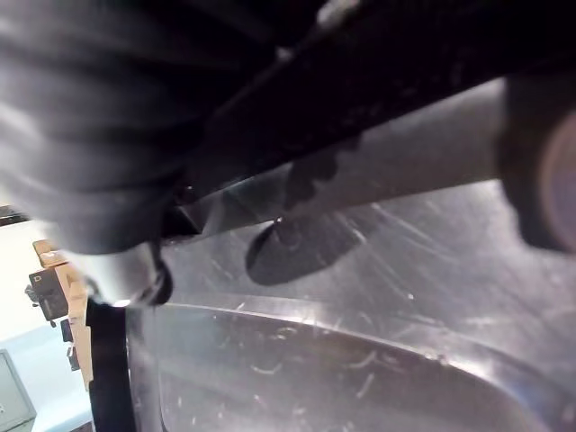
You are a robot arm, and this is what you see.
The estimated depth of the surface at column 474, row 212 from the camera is 2.9 in.
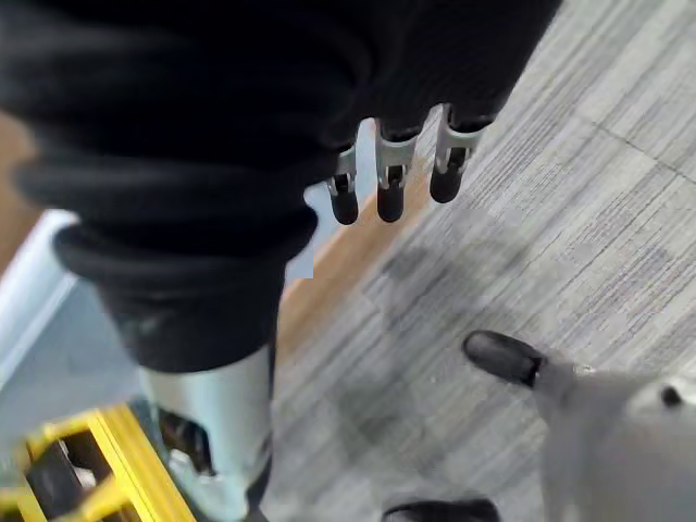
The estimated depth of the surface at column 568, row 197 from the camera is 21.3 in.
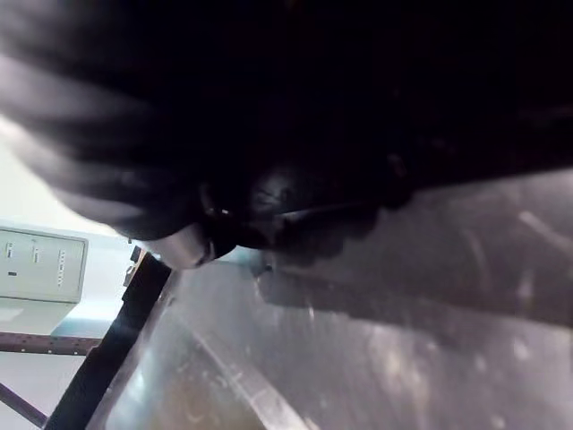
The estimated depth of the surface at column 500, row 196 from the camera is 2.3 in.
